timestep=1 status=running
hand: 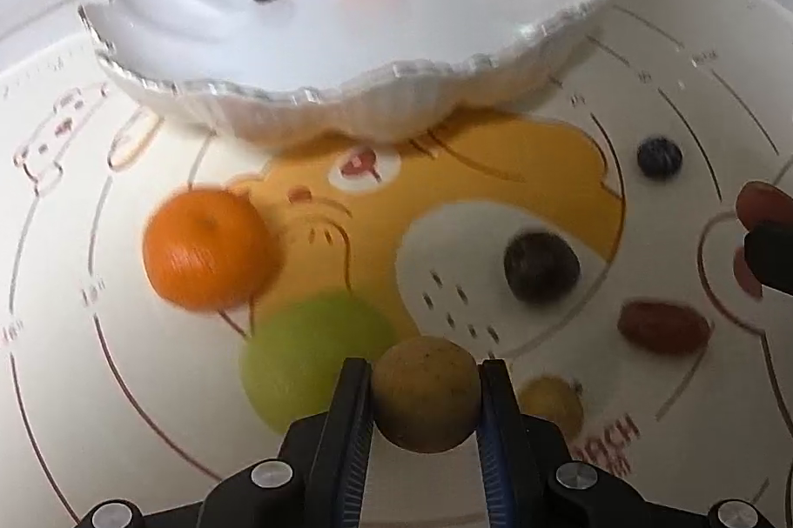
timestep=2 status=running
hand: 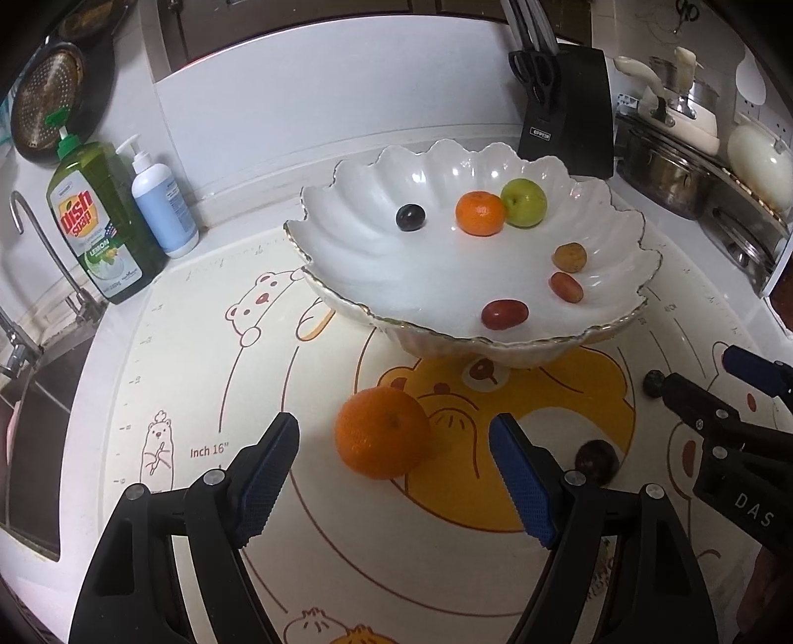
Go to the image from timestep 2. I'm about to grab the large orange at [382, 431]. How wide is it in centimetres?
4.6
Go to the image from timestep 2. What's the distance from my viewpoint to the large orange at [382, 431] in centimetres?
13.2
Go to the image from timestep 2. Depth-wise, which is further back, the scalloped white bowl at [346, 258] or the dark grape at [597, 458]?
scalloped white bowl
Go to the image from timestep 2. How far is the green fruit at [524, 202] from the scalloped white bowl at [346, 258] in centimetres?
17.0
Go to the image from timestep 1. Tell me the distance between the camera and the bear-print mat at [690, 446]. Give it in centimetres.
15.5
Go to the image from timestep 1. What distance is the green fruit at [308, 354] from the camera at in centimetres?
13.8
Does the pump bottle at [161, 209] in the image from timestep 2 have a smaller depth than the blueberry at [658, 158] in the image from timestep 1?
No
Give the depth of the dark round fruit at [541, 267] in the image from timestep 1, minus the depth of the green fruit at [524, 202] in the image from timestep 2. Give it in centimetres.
-6.7
